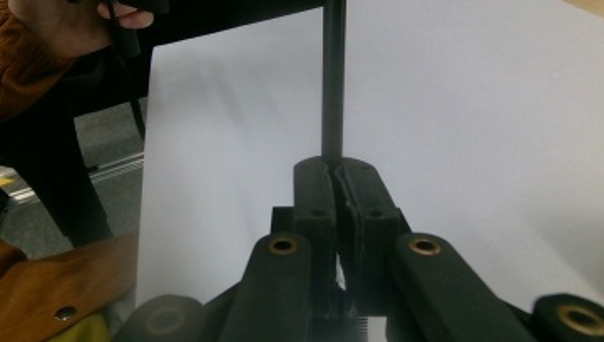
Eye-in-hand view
Query: The point at (576, 61) and the point at (17, 195): distance, in m? Just the number.
Result: 1.726
Query: The point at (209, 121) and the point at (581, 31): distance, in m? Just the number.
Result: 0.395
Query: The point at (235, 280) and the point at (313, 37): distance, in m? Just the number.
Result: 0.329
Query: delta depth the point at (171, 71) vs the point at (209, 121), in m? Just the number.
Result: 0.090
Query: How far back from the lens is the point at (313, 37), in m? Just the number.
Result: 0.455
Query: What depth does the camera see the point at (17, 195) at, in m? Just the number.
Result: 1.386
